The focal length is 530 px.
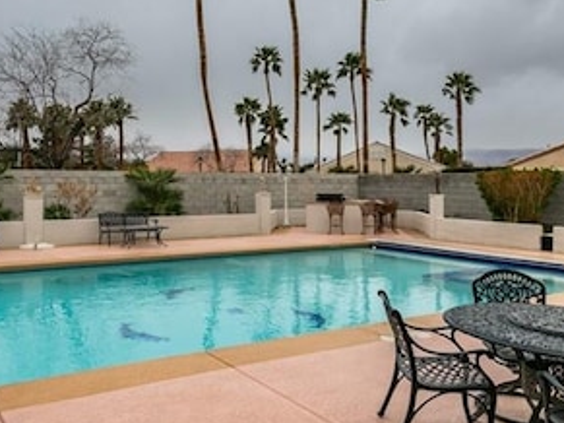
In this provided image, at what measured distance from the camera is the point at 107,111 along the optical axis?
16388 mm

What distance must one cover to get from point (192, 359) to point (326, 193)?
46.9 ft

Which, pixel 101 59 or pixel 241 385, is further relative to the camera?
pixel 101 59

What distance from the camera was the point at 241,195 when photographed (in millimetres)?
16642

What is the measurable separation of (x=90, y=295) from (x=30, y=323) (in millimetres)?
1559

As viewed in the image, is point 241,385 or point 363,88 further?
point 363,88

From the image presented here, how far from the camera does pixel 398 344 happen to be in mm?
3174

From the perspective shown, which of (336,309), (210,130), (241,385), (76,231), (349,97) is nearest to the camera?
(241,385)

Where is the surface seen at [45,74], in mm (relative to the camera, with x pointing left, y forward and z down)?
(7367, 15347, -4258)

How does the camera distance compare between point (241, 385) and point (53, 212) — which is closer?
point (241, 385)

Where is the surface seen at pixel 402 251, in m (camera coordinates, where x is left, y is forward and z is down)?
(-2.77, 13.70, 0.89)

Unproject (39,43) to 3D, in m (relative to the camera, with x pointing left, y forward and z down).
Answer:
(7.47, 15.08, -5.18)

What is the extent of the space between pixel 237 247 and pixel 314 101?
30681 mm

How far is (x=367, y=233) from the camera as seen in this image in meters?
15.6

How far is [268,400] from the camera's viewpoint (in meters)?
3.78

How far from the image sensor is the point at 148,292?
8830 millimetres

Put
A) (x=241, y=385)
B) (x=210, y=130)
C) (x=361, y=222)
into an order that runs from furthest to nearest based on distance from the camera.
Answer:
(x=210, y=130), (x=361, y=222), (x=241, y=385)

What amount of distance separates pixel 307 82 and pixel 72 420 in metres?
38.6

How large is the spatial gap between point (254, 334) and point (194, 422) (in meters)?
3.60

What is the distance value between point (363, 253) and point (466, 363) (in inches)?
411

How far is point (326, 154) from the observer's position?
156 ft

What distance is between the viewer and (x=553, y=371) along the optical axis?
3.21 m

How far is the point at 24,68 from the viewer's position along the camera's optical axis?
15099mm
